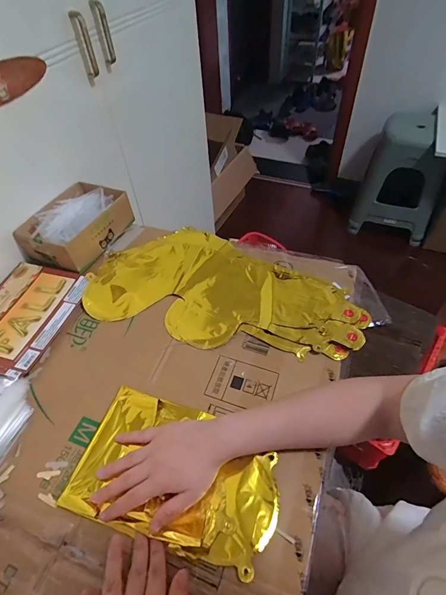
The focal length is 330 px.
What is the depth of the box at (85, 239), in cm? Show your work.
Endpoints: (37, 263), (112, 188)
Physical size ≈ 20.8 cm
Size in the image = √((112 − 37)² + (263 − 188)²) = 106 px
Depth = focal length × physical size ÷ size in the image = 330 × 20.8 ÷ 106 = 64.8 cm
